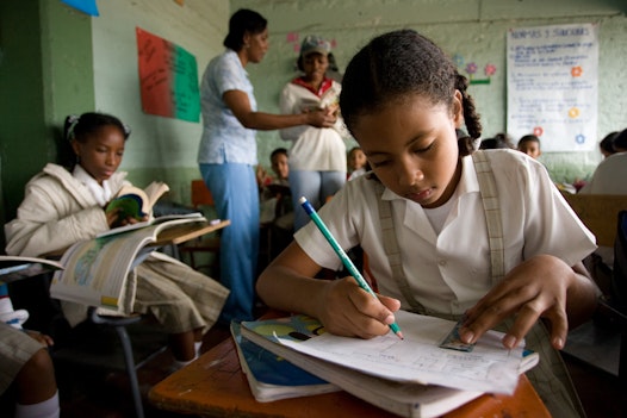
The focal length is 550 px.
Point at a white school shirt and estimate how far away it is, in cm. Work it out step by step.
Pixel: (461, 234)
Edges: (304, 248), (578, 219)
Apparent size = sqrt((578 - 304)^2 + (248 - 219)^2) = 276 px
Physical size: about 39.6 cm
Distance = focal length * physical size / apparent size = 550 * 39.6 / 276 = 78.9 cm
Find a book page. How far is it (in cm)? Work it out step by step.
Pixel: (422, 356)
Edges: (279, 339), (520, 366)
Apparent size = sqrt((520 - 279)^2 + (366 - 339)^2) = 243 px
Physical size: about 24.5 cm
Distance = focal length * physical size / apparent size = 550 * 24.5 / 243 = 55.5 cm
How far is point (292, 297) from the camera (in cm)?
71.9
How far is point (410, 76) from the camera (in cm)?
72.8
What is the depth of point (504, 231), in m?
0.770
